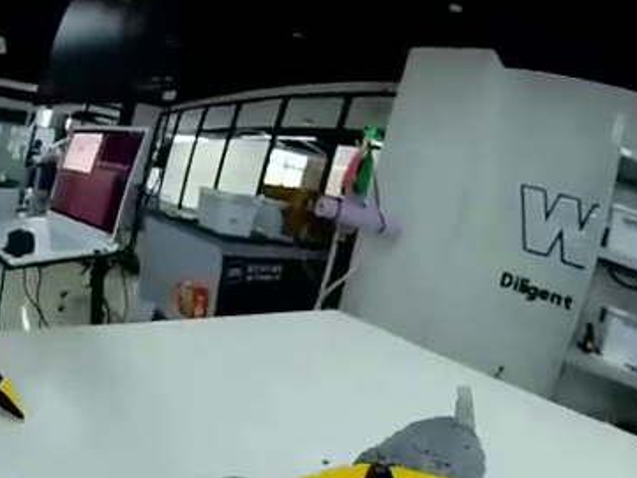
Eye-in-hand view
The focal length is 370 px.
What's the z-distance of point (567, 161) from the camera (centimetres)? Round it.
210 centimetres.
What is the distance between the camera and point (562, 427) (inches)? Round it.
23 inches.
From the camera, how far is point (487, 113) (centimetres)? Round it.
241 centimetres.
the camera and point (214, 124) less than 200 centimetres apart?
No.
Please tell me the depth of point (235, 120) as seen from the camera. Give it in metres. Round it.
5.27 metres.
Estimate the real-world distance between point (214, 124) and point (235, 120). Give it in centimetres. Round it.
59 centimetres.
